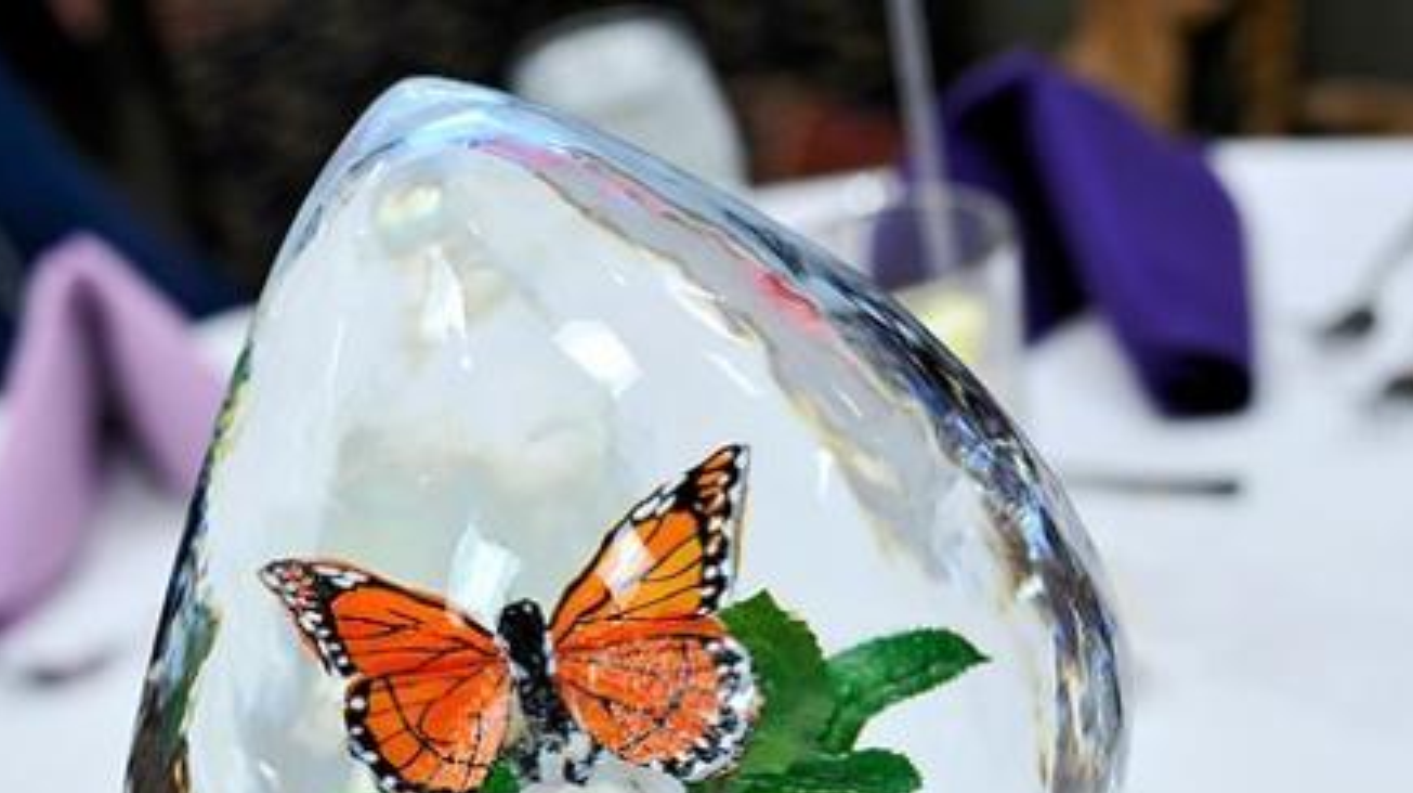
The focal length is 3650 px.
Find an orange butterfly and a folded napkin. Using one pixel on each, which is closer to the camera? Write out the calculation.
Orange butterfly: at (547, 667), depth ≈ 82.6 cm
Folded napkin: at (76, 424), depth ≈ 157.3 cm
Comparison: 82.6 < 157.3
Closer to the camera: orange butterfly
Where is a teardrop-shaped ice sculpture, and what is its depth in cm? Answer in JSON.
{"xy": [605, 736], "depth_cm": 82.5}
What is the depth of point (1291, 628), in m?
1.283
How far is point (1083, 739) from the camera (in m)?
0.889
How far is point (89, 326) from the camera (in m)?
1.580
